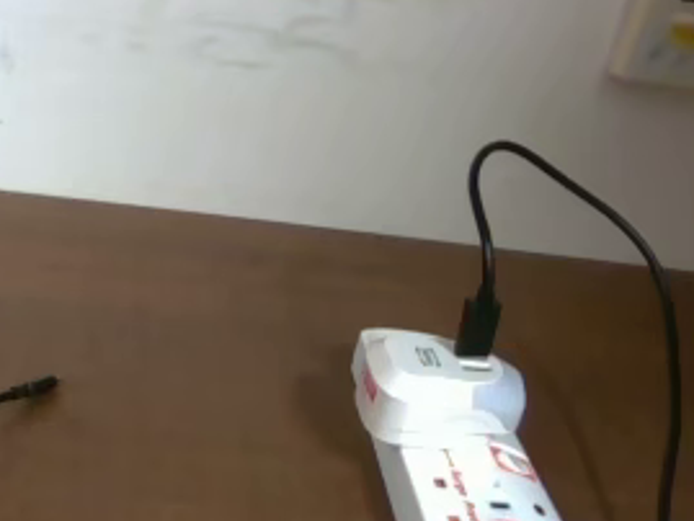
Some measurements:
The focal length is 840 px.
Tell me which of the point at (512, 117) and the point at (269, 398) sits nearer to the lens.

the point at (269, 398)

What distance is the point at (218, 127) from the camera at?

598 mm

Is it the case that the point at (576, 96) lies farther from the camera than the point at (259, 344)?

yes

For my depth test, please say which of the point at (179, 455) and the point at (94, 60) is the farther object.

the point at (94, 60)

